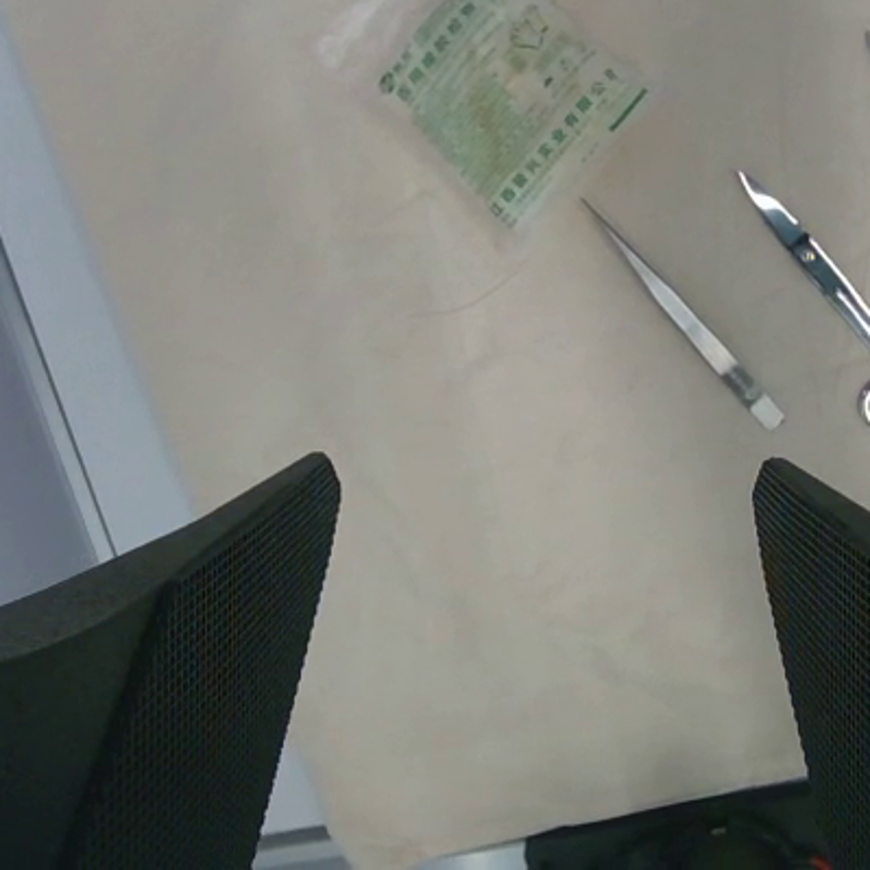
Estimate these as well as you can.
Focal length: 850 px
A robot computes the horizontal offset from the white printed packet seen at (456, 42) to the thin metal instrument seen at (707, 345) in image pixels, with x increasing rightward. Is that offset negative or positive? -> positive
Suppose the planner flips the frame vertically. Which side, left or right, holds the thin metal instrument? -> right
